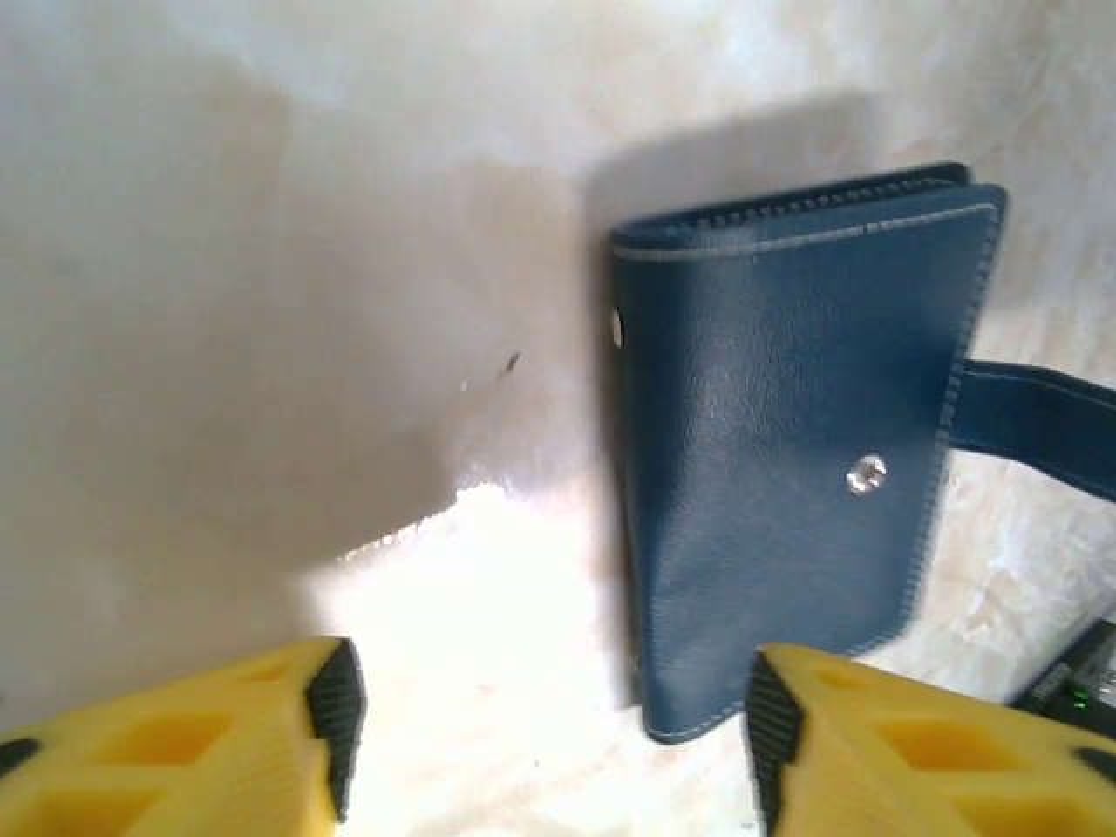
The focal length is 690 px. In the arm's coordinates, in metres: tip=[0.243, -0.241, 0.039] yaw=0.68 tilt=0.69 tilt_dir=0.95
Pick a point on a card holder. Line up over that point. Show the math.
Card holder: pixel (794, 419)
Going straight down, the gripper lands at: (456, 598)
Offset right in the image: about 0.057 m
Offset up in the image: about 0.026 m
Image right, in the arm's axes = (cos(yaw), sin(yaw)) = (cos(0.68), sin(0.68)) = (0.778, 0.629)
Image up, in the arm's axes = (-sin(yaw), cos(yaw)) = (-0.629, 0.778)
Move = offset right * image right + offset up * image up = 0.057 * (0.778, 0.629) + 0.026 * (-0.629, 0.778) = (0.028, 0.056) m
Goal = tip + move = (0.243, -0.241) + (0.028, 0.056) = (0.271, -0.185) m
Length of the move = sqrt(0.028^2 + 0.056^2) = 0.063 m
Lined up before moving (within 0.02 m)? 0.063 >= 0.02, so no
